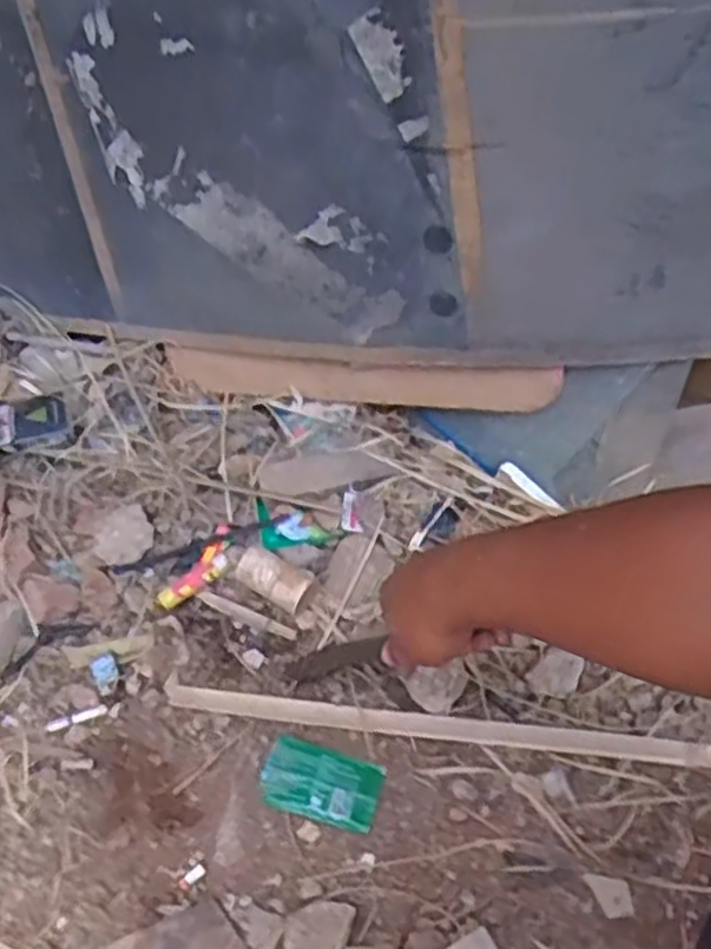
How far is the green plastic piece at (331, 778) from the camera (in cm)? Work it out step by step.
Edges: (262, 765), (379, 802)
Actual size ~ 10.1 cm
Apparent size = sqrt((379 - 262)**2 + (802 - 765)**2) = 123 px
Focal length ~ 870 px
Distance from the camera = focal length * actual size / apparent size = 870 * 10.1 / 123 = 71.4 cm
